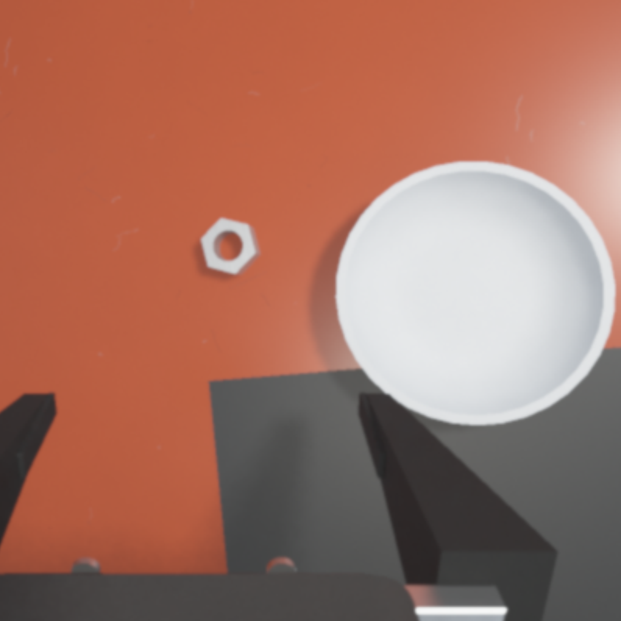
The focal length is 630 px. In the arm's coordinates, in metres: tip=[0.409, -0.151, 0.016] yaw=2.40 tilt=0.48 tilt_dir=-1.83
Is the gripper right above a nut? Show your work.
Nut: pixel (219, 236)
Where the gripper would land: (252, 378)
Gap right in the image: about -0.012 m
Gap up in the image: about 0.056 m
Image right, in the arm's axes = (cos(yaw), sin(yaw)) = (cos(2.40), sin(2.40)) = (-0.737, 0.675)
Image up, in the arm's axes = (-sin(yaw), cos(yaw)) = (-0.675, -0.737)
Move = gap right * image right + gap up * image up = -0.012 * (-0.737, 0.675) + 0.056 * (-0.675, -0.737) = (-0.029, -0.049) m
Goal = tip + move = (0.409, -0.151) + (-0.029, -0.049) = (0.380, -0.200) m
Distance to move = sqrt((-0.029)^2 + (-0.049)^2) = 0.057 m
Lined up (within 0.02 m)? 0.057 >= 0.02, so no
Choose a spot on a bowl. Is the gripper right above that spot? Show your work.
Bowl: pixel (475, 292)
Where the gripper would land: (252, 378)
Gap right in the image: about 0.082 m
Gap up in the image: about 0.033 m
Image right, in the arm's axes = (cos(yaw), sin(yaw)) = (cos(2.40), sin(2.40)) = (-0.737, 0.675)
Image up, in the arm's axes = (-sin(yaw), cos(yaw)) = (-0.675, -0.737)
Move = gap right * image right + gap up * image up = 0.082 * (-0.737, 0.675) + 0.033 * (-0.675, -0.737) = (-0.083, 0.031) m
Goal = tip + move = (0.409, -0.151) + (-0.083, 0.031) = (0.326, -0.120) m
Distance to move = sqrt((-0.083)^2 + 0.031^2) = 0.089 m
Lined up (within 0.02 m)? 0.089 >= 0.02, so no
